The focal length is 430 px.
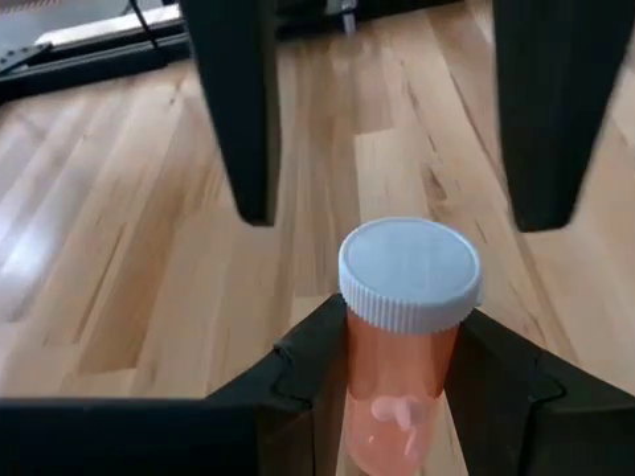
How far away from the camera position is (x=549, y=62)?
6.0 centimetres

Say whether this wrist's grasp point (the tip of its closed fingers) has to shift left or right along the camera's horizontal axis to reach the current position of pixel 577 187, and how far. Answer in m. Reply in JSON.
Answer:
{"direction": "right", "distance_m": 0.018}

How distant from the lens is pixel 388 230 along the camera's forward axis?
0.088 metres

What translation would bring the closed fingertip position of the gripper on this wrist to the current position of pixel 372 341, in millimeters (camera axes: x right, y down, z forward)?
(-11, 0, -25)

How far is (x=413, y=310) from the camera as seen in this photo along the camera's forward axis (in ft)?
0.240

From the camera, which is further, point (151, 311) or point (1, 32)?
point (1, 32)

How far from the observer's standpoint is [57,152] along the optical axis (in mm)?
430

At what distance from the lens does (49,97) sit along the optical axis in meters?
0.519

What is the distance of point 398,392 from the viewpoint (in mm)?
89

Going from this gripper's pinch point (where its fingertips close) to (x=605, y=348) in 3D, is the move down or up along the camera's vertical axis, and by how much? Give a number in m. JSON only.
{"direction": "down", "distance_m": 0.031}

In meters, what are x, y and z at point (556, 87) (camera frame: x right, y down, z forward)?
(0.035, -0.022, 0.059)

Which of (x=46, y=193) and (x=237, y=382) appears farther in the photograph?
(x=46, y=193)

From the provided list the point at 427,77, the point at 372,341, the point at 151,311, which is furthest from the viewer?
the point at 427,77

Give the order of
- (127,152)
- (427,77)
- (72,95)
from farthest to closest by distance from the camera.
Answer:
(72,95), (127,152), (427,77)

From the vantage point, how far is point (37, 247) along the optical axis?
33.9 centimetres

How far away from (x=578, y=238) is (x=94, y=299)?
0.297 metres

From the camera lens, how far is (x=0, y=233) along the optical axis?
0.364 m

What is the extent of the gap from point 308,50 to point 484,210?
0.287 meters

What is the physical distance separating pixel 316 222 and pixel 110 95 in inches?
13.13

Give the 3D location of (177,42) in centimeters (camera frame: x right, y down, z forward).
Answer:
(-15.4, -21.7, 49.3)

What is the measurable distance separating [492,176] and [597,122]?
0.226 meters

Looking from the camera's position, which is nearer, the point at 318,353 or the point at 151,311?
the point at 318,353

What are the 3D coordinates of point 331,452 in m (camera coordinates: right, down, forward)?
(0.003, 0.038, 0.074)

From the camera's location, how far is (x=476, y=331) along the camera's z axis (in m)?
0.080

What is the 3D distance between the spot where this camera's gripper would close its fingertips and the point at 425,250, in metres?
0.030

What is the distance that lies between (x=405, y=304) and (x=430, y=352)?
0.016m

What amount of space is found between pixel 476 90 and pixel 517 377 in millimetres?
323
